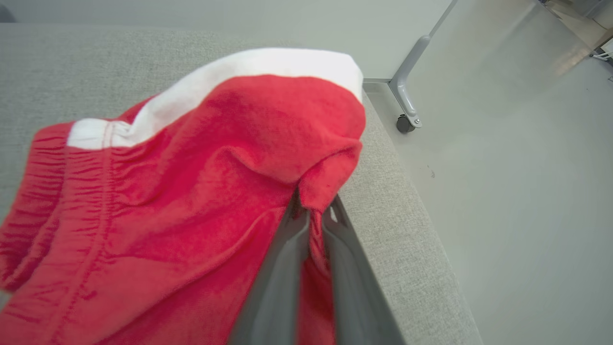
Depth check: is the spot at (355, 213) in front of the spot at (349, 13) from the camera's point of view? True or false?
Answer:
true
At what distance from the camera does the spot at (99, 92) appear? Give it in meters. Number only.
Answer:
0.166
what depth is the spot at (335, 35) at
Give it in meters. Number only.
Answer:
0.587
